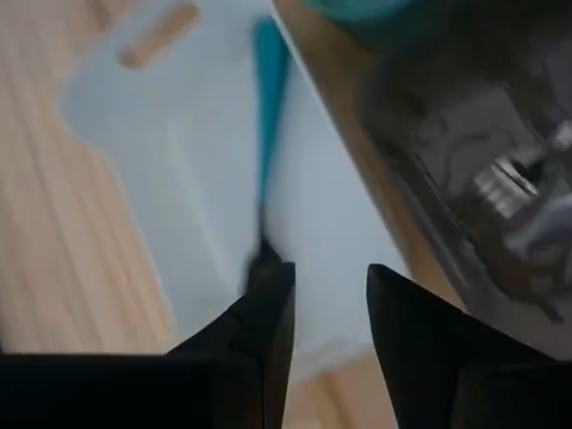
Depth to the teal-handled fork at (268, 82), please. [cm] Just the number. 24.1
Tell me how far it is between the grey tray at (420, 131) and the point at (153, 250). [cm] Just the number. 16.8
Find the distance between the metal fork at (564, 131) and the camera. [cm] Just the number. 17.9
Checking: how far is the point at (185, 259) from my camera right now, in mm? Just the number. 249
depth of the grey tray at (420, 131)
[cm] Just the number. 20.7
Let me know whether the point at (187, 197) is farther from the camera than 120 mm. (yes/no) yes
